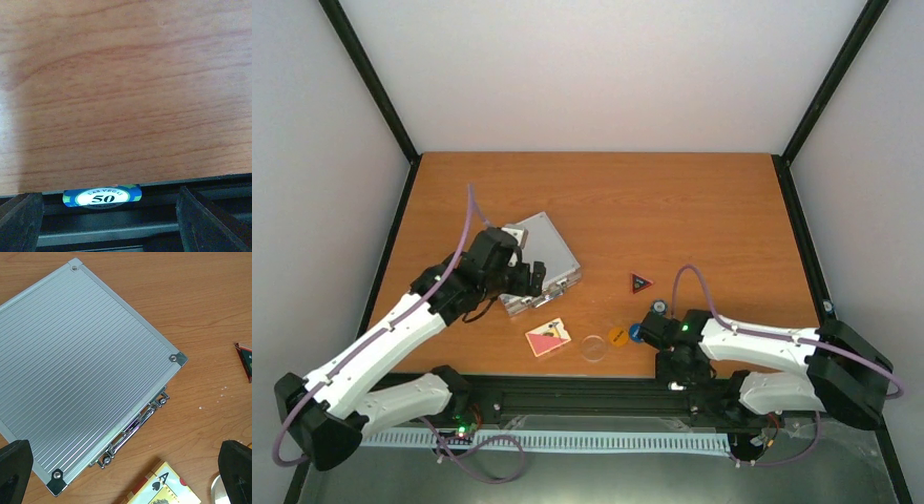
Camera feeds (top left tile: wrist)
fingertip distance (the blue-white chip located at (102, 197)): 0.2 in.
